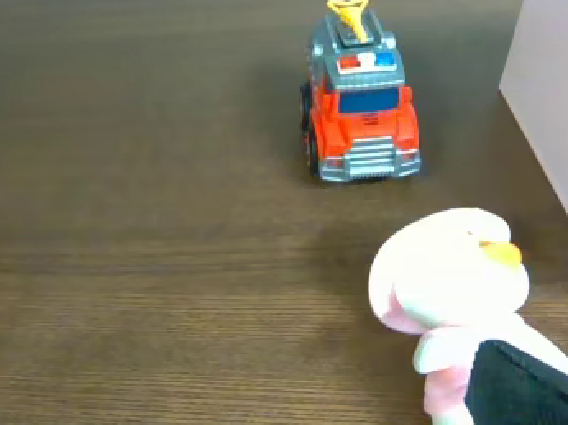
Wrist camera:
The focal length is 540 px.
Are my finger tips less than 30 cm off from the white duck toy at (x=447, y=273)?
yep

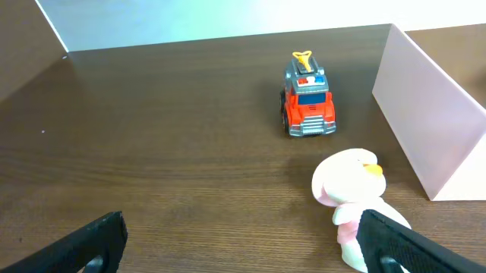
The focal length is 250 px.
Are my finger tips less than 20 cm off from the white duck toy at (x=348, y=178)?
yep

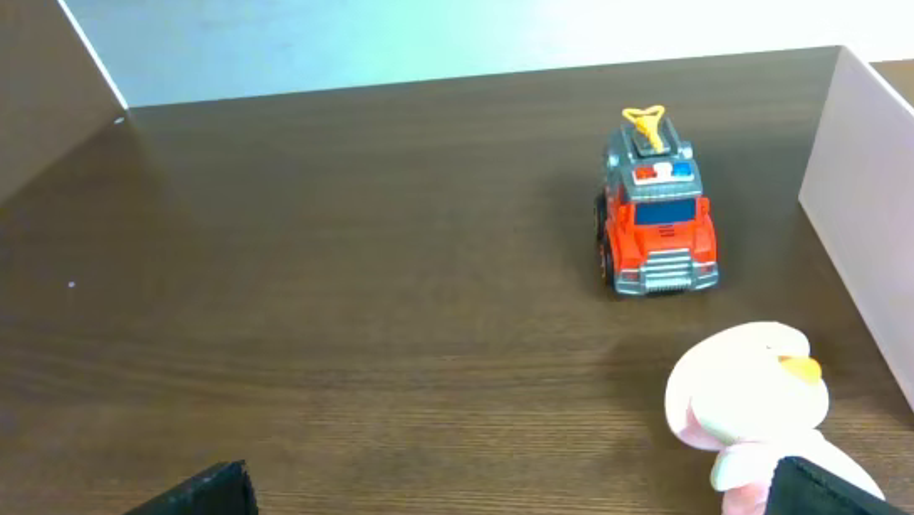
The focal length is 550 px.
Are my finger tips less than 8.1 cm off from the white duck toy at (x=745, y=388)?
nope

